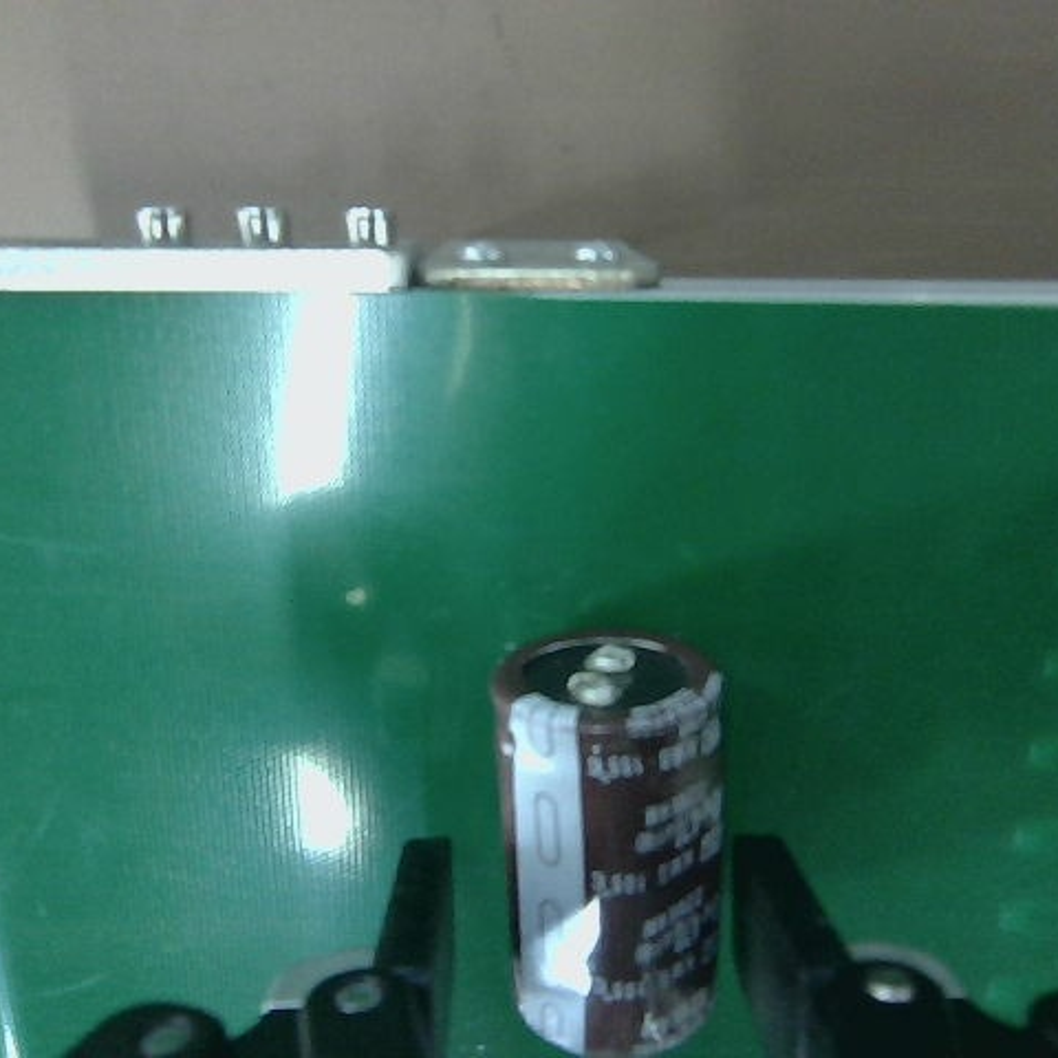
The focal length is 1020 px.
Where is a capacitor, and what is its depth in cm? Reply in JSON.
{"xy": [605, 715], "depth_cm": 12.8}
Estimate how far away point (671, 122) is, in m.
0.195
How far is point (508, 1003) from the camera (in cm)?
17.3
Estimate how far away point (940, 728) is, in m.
0.159
